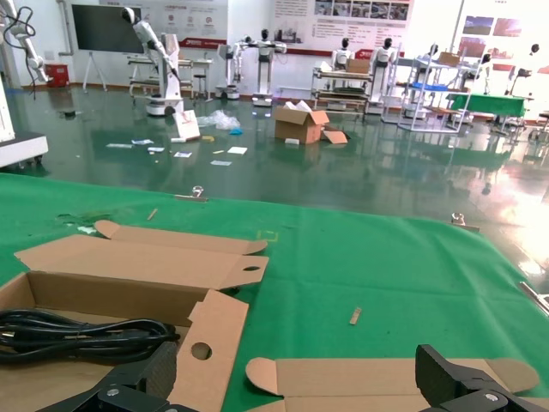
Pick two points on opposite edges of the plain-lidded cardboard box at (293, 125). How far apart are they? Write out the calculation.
True size ~ 53.1 cm
Endpoints: (275, 124), (320, 128)
Apparent size = sqrt((320 - 275)**2 + (128 - 124)**2) = 45 px
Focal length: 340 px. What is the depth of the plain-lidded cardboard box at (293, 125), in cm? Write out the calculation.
Depth = focal length * true size / apparent size = 340 * 53.1 / 45 = 401.2 cm
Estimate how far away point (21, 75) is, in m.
4.265
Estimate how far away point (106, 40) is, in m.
4.510
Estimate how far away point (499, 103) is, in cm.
409.9
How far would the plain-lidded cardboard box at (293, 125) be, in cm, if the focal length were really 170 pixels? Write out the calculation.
Depth = focal length * true size / apparent size = 170 * 53.1 / 45 = 200.6 cm
